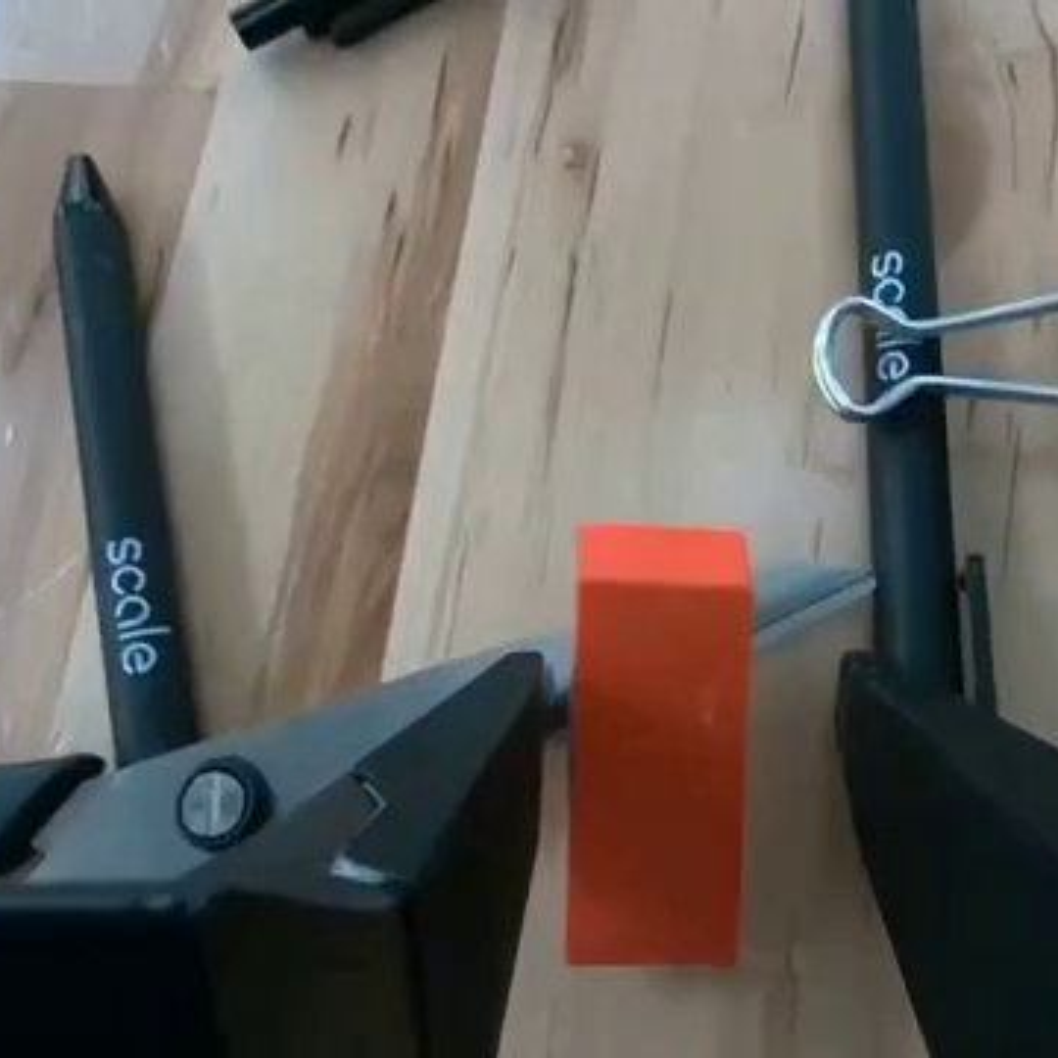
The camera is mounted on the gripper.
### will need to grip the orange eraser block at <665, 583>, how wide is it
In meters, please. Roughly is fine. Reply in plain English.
The real width of the orange eraser block at <665, 583> is roughly 0.02 m.

